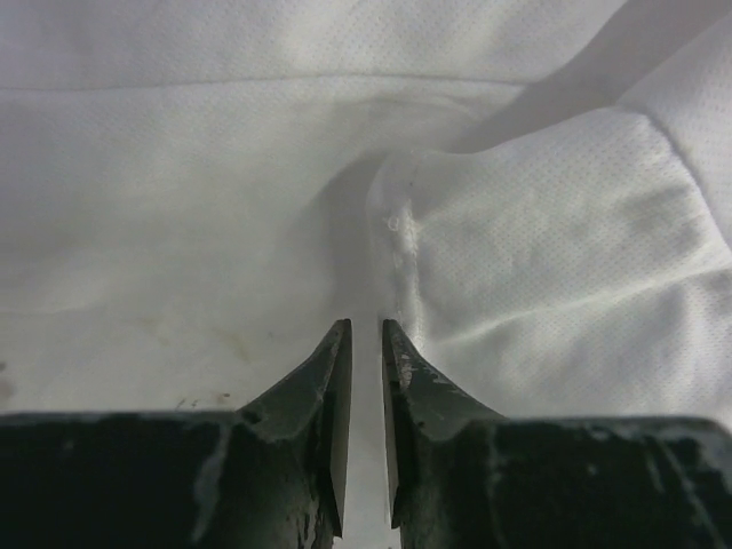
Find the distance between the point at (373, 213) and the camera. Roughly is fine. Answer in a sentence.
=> That's 136 millimetres.
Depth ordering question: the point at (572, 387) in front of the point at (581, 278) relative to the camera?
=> Nope
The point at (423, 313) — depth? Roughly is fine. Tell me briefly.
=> About 140 millimetres from the camera.
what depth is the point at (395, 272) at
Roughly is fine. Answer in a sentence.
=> The point at (395, 272) sits about 137 millimetres away.
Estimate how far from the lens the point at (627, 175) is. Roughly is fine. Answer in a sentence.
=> I'd estimate 112 millimetres.
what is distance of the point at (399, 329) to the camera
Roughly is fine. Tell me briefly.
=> Close to 134 millimetres.
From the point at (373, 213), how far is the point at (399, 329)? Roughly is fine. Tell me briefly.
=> Around 36 millimetres, point to point.
